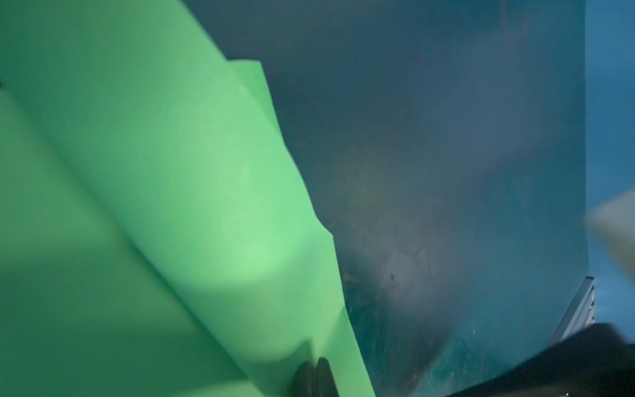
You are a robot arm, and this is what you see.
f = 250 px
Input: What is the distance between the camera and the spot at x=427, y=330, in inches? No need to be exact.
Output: 6
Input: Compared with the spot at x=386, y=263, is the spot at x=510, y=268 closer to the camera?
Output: No
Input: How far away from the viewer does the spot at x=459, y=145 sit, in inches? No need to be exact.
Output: 6
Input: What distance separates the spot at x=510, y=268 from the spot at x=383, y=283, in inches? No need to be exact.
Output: 6
